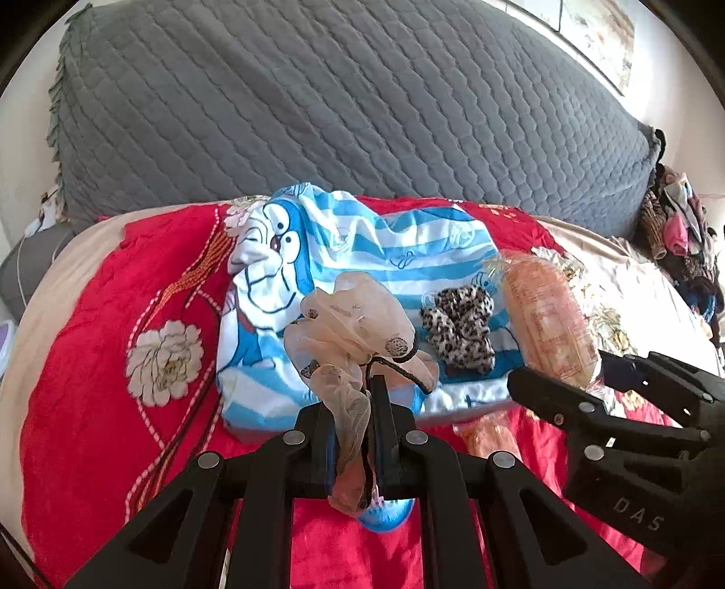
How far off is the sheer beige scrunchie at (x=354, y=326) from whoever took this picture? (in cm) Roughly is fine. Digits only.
11
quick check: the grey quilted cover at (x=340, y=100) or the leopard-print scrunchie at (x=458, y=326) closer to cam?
leopard-print scrunchie
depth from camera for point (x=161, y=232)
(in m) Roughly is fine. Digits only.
0.33
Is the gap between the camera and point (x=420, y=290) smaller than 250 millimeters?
No
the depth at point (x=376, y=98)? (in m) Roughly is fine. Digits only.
0.42
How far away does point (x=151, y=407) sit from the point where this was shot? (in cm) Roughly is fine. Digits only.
18
